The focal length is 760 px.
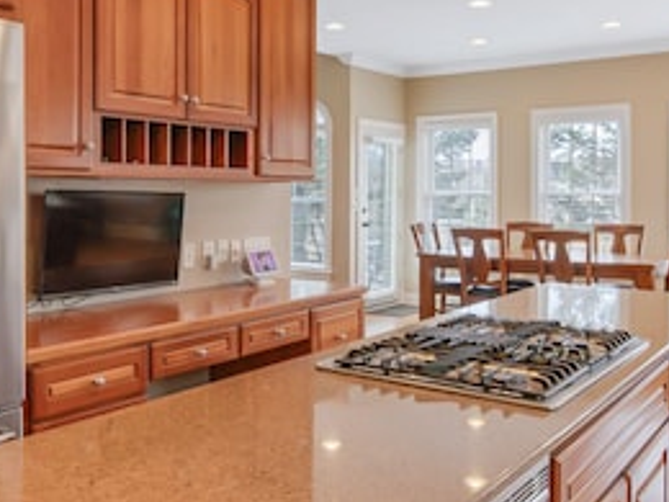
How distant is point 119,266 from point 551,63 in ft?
19.1

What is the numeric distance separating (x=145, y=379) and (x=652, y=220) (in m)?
5.87

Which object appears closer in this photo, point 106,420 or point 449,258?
point 106,420

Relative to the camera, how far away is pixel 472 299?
5.57 m

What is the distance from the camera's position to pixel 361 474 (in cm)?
117

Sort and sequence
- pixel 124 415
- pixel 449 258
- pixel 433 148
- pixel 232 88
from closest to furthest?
pixel 124 415 → pixel 232 88 → pixel 449 258 → pixel 433 148

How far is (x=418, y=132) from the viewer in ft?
28.2

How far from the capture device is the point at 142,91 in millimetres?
2987

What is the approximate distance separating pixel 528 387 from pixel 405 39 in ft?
19.3

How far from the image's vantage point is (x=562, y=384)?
61.7 inches

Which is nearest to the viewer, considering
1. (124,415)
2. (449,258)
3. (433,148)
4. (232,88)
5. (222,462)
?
(222,462)

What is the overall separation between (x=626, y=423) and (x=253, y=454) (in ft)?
2.94

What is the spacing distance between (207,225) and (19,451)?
239 cm

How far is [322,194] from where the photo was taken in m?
7.59

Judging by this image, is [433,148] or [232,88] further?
[433,148]

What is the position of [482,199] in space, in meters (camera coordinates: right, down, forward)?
(1.60, -0.56, 8.20)

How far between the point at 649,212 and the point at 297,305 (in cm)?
505

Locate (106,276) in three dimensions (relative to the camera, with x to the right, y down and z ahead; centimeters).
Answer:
(-92, 10, 307)

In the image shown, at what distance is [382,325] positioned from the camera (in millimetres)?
7248

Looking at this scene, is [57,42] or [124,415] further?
[57,42]

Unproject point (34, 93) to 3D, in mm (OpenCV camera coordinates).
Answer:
(-1021, -536, 2568)

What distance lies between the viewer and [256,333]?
9.97 ft

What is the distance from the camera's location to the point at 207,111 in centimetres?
327
